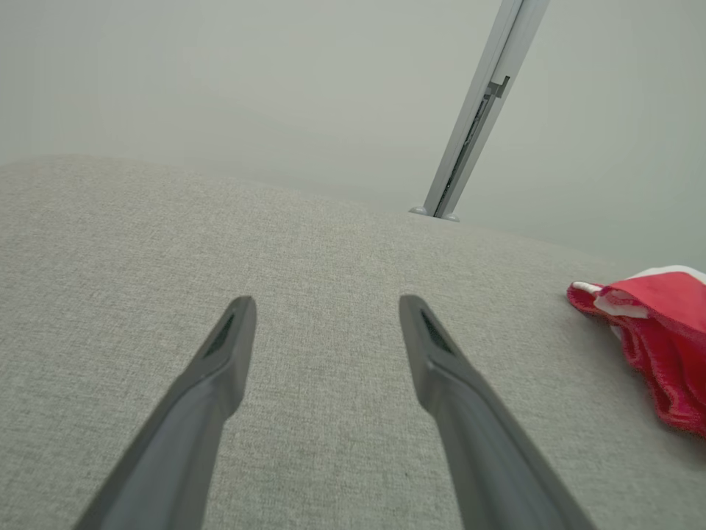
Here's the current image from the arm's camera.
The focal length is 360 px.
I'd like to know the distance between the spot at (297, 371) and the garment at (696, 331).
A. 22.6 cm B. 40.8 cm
A.
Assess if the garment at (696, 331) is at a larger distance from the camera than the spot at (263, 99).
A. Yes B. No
B.
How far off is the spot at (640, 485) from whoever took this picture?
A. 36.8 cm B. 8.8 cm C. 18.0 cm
C.
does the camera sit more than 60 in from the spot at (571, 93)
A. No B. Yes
A.
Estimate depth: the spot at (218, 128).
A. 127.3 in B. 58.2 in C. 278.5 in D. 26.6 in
D.
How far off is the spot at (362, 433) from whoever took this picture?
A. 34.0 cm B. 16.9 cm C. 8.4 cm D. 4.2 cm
B.
